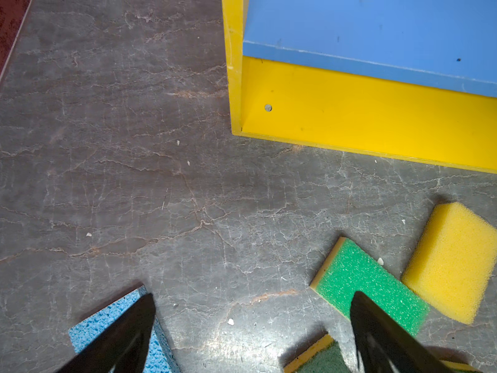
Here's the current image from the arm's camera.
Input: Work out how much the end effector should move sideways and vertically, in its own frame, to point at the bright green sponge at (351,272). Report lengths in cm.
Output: right: 11.0 centimeters / down: 9.9 centimeters
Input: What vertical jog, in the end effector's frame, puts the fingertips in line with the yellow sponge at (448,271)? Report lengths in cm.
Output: down: 10.0 centimeters
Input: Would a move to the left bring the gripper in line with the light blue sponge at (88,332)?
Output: yes
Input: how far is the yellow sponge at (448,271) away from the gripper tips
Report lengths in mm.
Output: 265 millimeters
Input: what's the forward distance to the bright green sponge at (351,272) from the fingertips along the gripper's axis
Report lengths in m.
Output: 0.105 meters
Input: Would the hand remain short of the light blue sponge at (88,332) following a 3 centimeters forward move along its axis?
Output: yes
